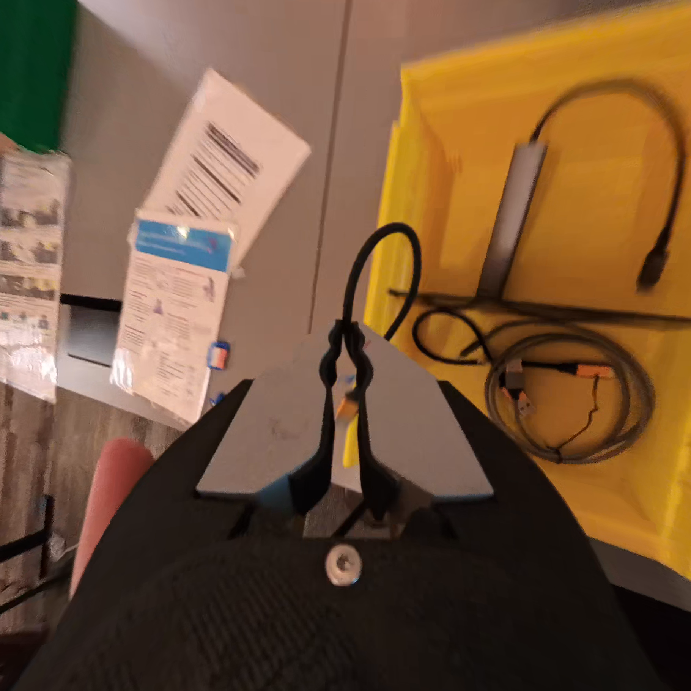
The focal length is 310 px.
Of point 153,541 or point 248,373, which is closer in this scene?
point 153,541

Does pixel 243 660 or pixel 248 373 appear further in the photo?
pixel 248 373

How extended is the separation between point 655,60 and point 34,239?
933 millimetres

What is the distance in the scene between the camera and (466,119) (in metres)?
0.234

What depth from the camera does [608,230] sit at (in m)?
0.241

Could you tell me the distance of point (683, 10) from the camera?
152 millimetres

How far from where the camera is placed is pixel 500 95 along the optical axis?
21.1 cm

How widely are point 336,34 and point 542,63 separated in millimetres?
274

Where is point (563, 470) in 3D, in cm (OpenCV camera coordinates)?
(18.3, 10.5, 25.3)

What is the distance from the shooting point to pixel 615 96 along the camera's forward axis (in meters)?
0.196

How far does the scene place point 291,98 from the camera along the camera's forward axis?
0.374 metres

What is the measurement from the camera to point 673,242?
223mm

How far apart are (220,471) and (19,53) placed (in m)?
0.859

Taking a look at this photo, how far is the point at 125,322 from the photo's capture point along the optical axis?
1.656 ft

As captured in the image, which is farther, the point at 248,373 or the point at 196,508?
the point at 248,373

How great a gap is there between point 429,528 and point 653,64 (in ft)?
0.902

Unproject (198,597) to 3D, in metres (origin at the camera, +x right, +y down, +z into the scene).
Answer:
(-0.022, 0.038, 0.045)
